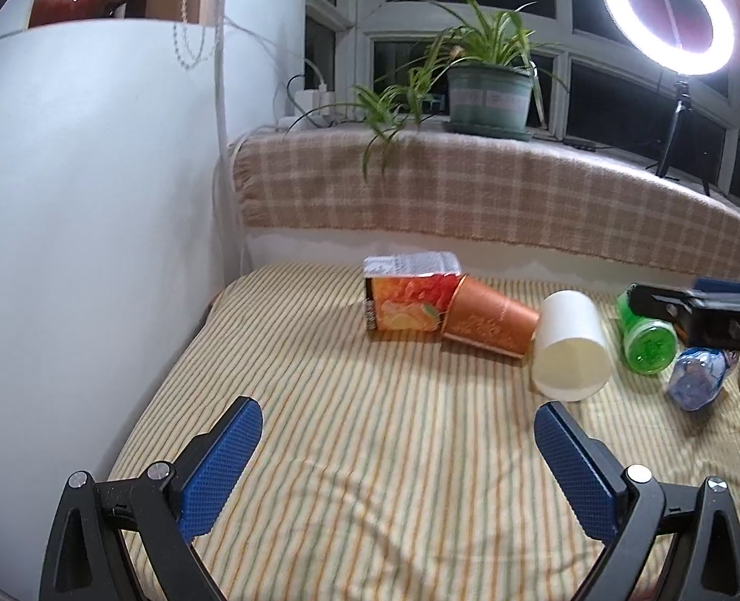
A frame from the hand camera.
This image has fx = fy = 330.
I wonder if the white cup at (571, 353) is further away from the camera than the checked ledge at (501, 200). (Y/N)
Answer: N
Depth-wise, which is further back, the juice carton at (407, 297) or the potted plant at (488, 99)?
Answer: The potted plant sits farther back.
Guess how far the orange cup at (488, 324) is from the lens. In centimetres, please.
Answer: The camera is 29.1 centimetres from the orange cup at (488, 324).
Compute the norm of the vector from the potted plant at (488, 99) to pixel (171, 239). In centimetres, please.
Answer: Roughly 48.0 centimetres in a straight line.
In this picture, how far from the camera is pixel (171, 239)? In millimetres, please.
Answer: It's 365 millimetres away.
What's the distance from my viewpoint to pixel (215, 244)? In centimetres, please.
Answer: Depth: 45.8 centimetres.
